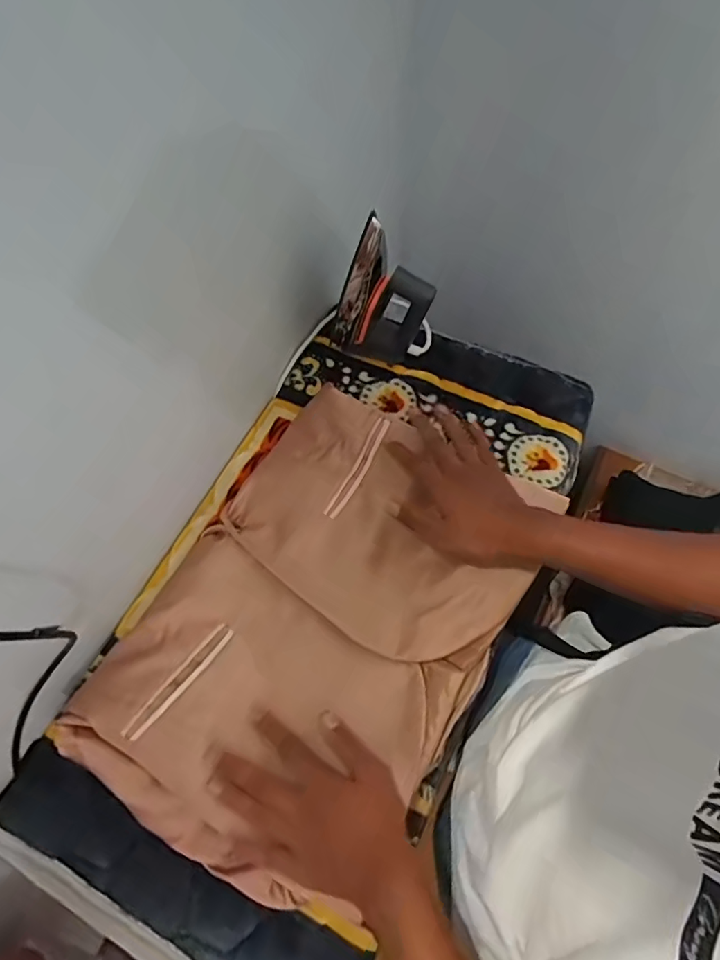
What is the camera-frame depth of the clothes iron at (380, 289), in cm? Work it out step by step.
Edges: (380, 222), (336, 345)
True span parallel to the image plane ~ 16.7 cm
Span in pixels = sqrt((380 - 336)**2 + (345 - 222)**2) = 131 px
Focal length ~ 510 px
Distance from the camera = focal length * true span / span in pixels = 510 * 16.7 / 131 = 65.0 cm
